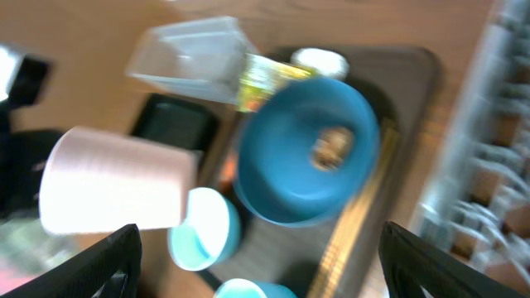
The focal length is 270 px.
(1) Does the cup located at (203, 240) appear on the left or right relative to the tool tip? Answer in JSON.
Solution: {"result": "left"}
(2) If we only count the gripper's forward direction, how far is the cup located at (203, 240) from the fingertips, in cm? Answer in JSON.
Solution: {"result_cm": 26.3}
